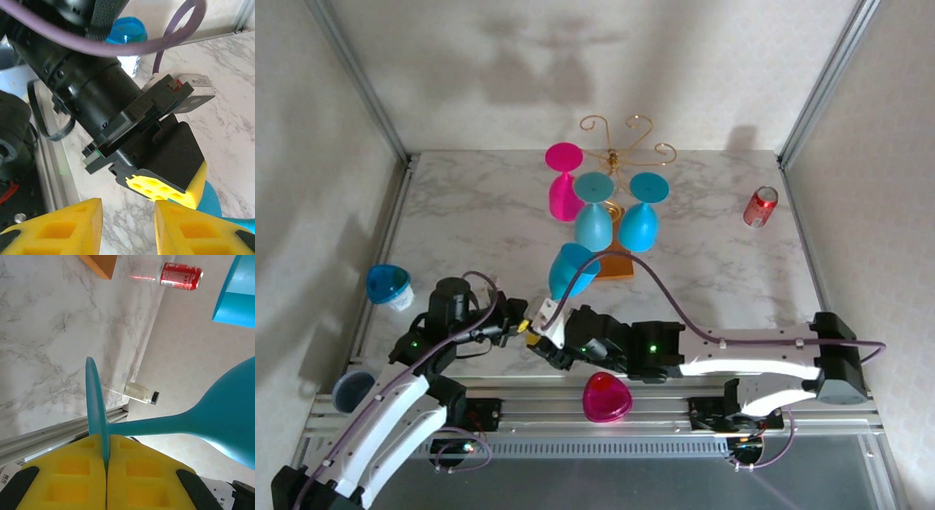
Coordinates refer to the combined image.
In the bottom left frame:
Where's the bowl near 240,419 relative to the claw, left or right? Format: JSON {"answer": "right"}
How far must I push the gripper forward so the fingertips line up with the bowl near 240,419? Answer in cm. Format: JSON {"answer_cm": 1.9}
